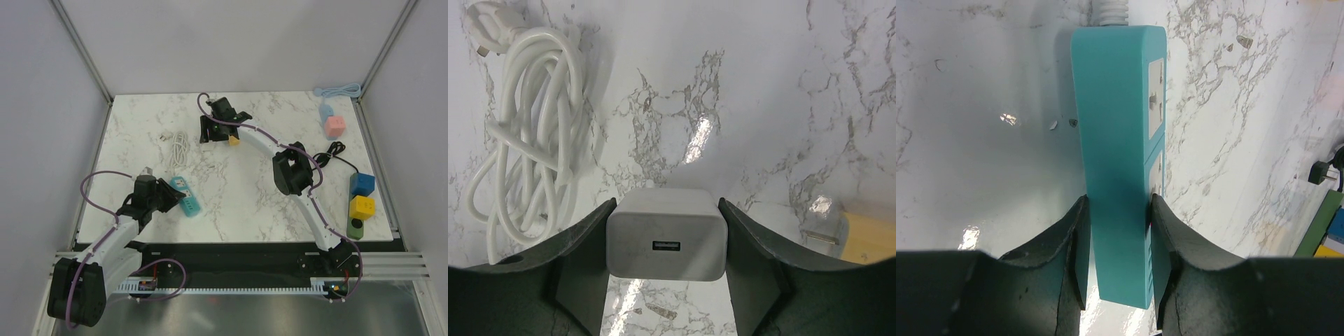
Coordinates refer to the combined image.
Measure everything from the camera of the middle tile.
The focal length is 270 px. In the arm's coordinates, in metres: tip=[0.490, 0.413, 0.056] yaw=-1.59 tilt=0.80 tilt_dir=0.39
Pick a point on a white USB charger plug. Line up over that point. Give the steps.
White USB charger plug: at (666, 234)
Where the gripper would land: (667, 206)
Gap right in the image ≈ 0.011 m
Gap up in the image ≈ -0.004 m
Image right, in the arm's axes = (cos(yaw), sin(yaw)) = (cos(-1.59), sin(-1.59)) = (-0.019, -1.000)
Image up, in the arm's axes = (-sin(yaw), cos(yaw)) = (1.000, -0.019)
Move = gap right · image right + gap up · image up = 0.011 · (-0.019, -1.000) + (-0.004) · (1.000, -0.019) = (-0.004, -0.011) m
New position = tip + move = (0.490, 0.413) + (-0.004, -0.011) = (0.486, 0.402) m
Distance to move = √((-0.004)² + (-0.011)²) = 0.012 m
Lined up already (within 0.02 m)? 0.012 < 0.02, so yes
